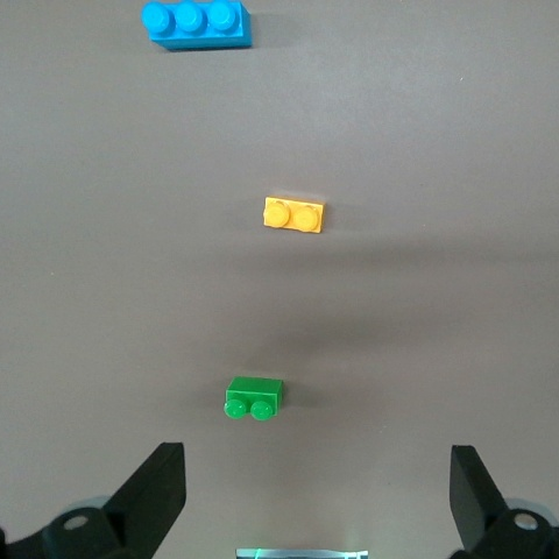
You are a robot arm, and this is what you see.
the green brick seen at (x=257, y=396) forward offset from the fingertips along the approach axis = 376 millimetres
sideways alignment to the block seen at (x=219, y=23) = 114 millimetres to the left
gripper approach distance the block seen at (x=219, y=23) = 291 millimetres
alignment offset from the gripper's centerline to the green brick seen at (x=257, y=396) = 100 millimetres to the left, then 107 millimetres down
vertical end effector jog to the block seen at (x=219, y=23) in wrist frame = 288 millimetres up
